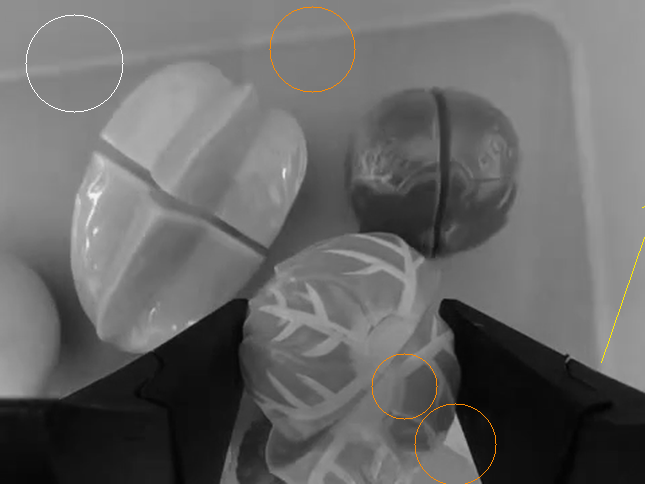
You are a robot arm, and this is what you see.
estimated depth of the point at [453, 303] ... 0.104m
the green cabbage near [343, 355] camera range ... 0.074m
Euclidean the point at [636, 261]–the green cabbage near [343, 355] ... 0.112m
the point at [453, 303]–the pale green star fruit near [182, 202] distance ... 0.067m
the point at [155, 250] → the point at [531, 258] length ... 0.110m
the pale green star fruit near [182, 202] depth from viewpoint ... 0.094m
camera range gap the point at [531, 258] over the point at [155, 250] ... 0.042m
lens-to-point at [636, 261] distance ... 0.137m
